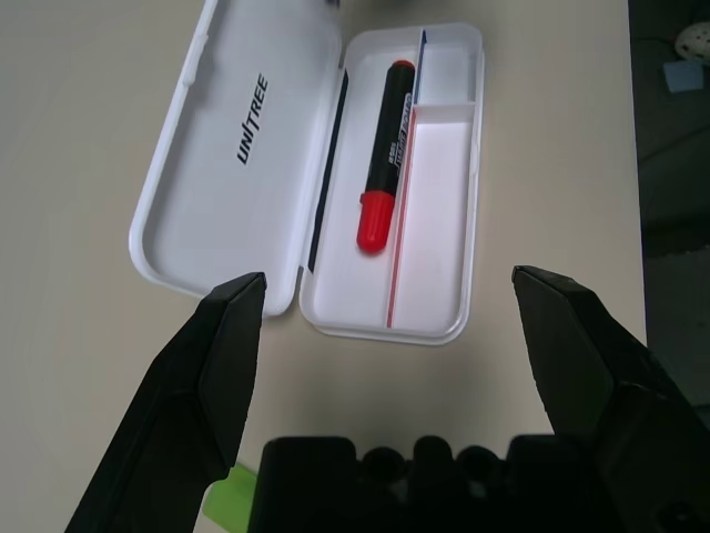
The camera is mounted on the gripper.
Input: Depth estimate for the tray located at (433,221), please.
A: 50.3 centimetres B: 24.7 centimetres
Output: B
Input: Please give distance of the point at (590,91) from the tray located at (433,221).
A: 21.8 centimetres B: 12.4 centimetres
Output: B
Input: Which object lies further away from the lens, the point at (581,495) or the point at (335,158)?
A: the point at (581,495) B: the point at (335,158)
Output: B
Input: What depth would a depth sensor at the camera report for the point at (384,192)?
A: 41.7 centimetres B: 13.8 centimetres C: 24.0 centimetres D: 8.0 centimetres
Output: C
